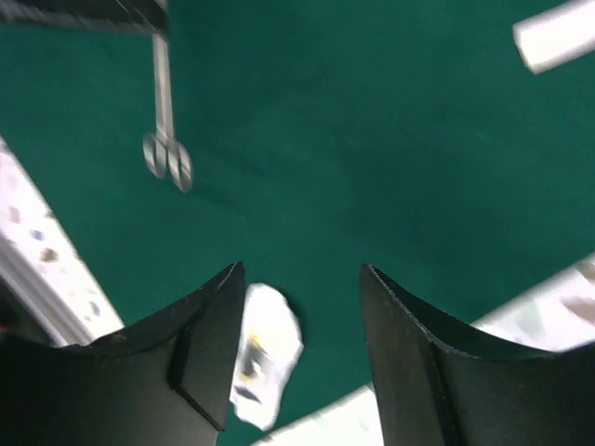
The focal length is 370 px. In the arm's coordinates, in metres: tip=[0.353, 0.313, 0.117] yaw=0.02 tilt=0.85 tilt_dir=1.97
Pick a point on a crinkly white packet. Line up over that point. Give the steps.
Crinkly white packet: at (265, 357)
Spot straight below the gripper: (362, 242)
Error right in the picture ≈ -0.073 m
Error up in the picture ≈ -0.094 m
Picture right, in the arm's axes = (cos(yaw), sin(yaw)) = (cos(0.02), sin(0.02)) = (1.000, 0.020)
Picture up, in the arm's axes = (-sin(yaw), cos(yaw)) = (-0.020, 1.000)
Move = error right · picture right + error up · picture up = -0.073 · (1.000, 0.020) + (-0.094) · (-0.020, 1.000) = (-0.071, -0.095) m
Target = tip + move = (0.353, 0.313) + (-0.071, -0.095) = (0.282, 0.218) m
Distance to move = √((-0.071)² + (-0.095)²) = 0.119 m
Lined up before moving (within 0.02 m)? 0.119 ≥ 0.02, so no
